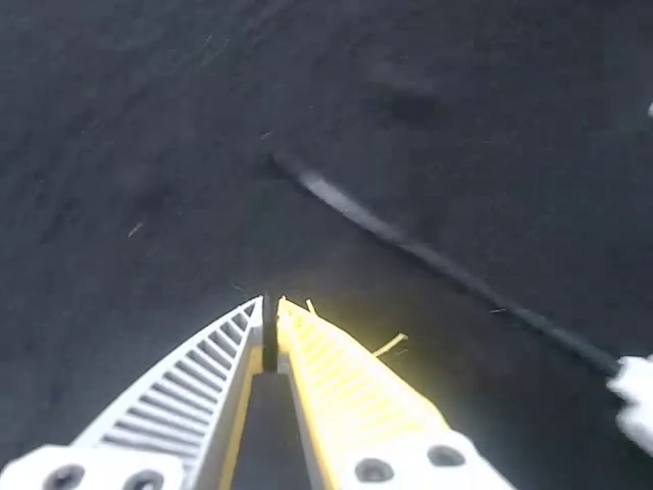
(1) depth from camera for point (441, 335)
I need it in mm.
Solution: 136mm
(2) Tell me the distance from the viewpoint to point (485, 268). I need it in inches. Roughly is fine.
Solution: 6in
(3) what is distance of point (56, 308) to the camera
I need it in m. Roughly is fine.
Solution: 0.15m
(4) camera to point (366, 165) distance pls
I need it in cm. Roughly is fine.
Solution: 15cm
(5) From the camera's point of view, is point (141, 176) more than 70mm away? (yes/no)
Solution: yes
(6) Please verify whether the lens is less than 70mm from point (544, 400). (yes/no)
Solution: no
